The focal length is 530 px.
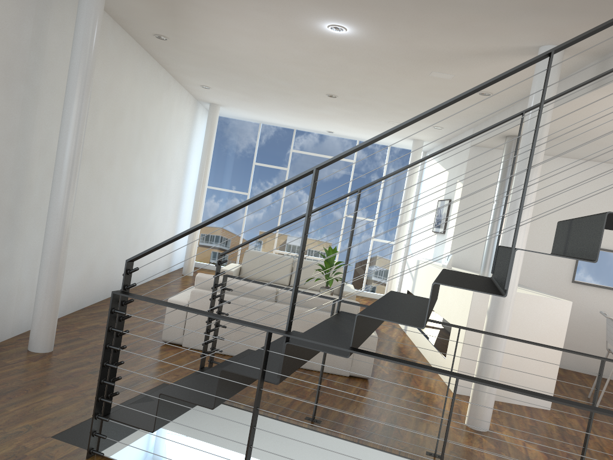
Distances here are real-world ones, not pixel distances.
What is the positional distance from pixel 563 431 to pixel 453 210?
9.88 ft

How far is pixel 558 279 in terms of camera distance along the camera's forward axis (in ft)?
18.5

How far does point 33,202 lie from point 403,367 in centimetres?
313

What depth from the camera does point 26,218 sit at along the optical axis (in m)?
3.46

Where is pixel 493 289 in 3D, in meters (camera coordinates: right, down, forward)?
(0.70, 0.17, 1.98)

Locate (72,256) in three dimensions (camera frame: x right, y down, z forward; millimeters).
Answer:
(-1869, 97, 4243)

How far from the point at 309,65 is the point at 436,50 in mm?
1281

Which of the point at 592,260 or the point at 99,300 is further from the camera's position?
the point at 99,300

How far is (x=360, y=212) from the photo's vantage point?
8404mm

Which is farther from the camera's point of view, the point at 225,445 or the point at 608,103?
the point at 608,103

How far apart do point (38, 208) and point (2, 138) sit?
650 mm

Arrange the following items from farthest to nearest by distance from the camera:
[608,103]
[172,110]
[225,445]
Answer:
[172,110] → [608,103] → [225,445]

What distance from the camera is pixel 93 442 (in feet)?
7.25

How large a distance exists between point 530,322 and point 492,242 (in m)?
1.19

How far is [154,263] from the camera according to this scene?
6.60 meters

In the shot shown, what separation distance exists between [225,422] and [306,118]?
4952mm

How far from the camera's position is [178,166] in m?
6.88

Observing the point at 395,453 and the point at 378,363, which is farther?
the point at 378,363

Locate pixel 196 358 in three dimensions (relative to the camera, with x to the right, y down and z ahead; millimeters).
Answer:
(-783, 816, 3783)

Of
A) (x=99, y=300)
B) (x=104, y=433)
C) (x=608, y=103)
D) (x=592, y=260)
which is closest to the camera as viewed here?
(x=592, y=260)

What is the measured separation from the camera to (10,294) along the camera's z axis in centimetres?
343

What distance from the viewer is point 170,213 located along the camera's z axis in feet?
22.8

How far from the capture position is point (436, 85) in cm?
448
